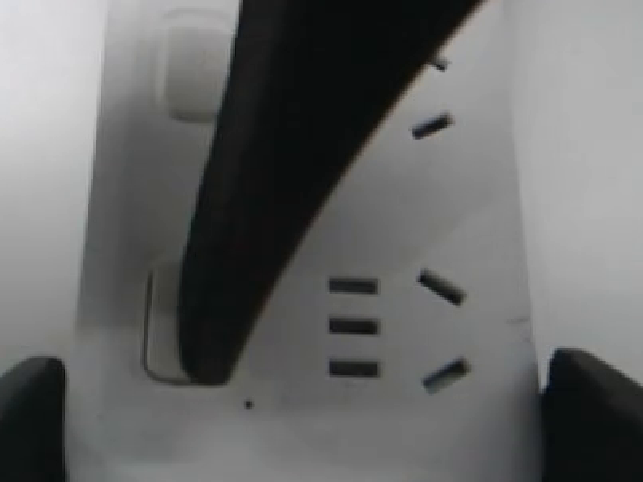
- Point to any switches. If it isn't there, say "not visible".
- 160,332
- What depth would a depth sensor at the camera report for the strip located at 316,442? Round it. If it isn't there, say "not visible".
- About 0.11 metres
